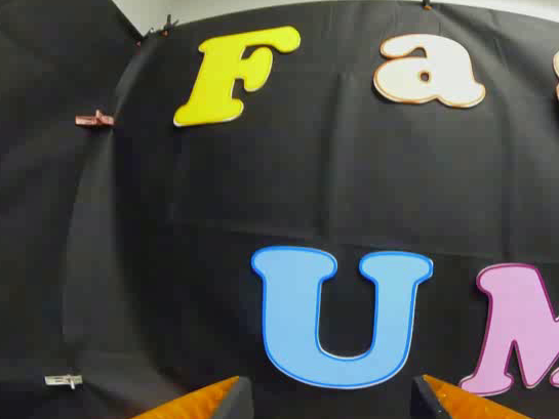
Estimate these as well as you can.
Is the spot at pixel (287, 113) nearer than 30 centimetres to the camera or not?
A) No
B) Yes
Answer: A)
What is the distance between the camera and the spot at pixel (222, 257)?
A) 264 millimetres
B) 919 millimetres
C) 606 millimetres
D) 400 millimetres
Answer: C)
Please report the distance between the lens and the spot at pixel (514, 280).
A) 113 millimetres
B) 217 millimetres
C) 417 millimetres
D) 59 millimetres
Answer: C)
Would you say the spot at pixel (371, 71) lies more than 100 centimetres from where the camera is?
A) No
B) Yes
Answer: A)
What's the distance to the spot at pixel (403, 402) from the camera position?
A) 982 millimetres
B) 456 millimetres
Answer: B)
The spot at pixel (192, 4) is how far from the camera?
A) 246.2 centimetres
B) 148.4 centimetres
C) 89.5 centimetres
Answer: C)
